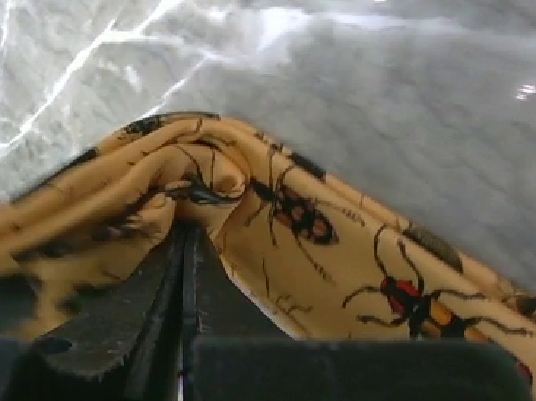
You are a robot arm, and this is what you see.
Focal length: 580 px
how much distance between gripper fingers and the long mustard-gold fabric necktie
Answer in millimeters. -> 42 mm
